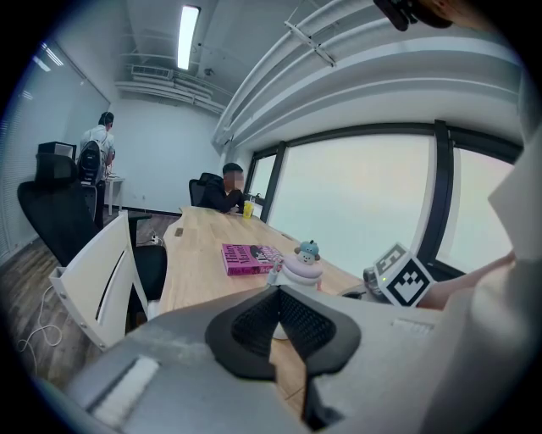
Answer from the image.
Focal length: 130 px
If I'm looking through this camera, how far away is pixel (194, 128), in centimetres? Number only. 235.5
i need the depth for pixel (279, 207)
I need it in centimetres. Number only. 163.3
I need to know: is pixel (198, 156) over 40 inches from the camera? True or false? true
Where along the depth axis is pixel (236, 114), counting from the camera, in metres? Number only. 1.996
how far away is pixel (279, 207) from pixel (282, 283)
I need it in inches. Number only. 57.6
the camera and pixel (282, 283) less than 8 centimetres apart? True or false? false
